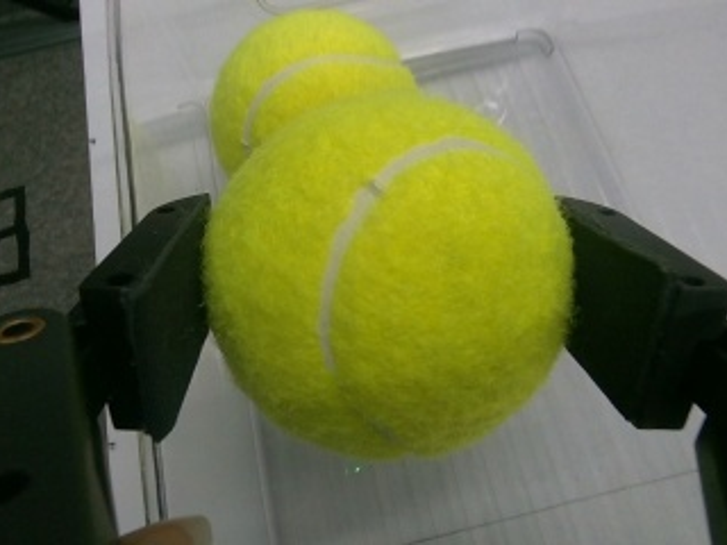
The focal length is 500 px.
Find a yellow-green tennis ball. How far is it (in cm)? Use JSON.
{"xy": [316, 57], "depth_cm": 13.0}
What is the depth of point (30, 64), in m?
1.094
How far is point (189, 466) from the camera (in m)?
0.157
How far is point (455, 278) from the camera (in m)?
0.077
